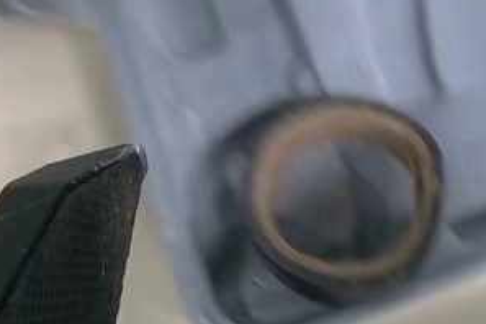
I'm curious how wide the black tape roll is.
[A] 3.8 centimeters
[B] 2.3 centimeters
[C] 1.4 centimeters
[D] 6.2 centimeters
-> A
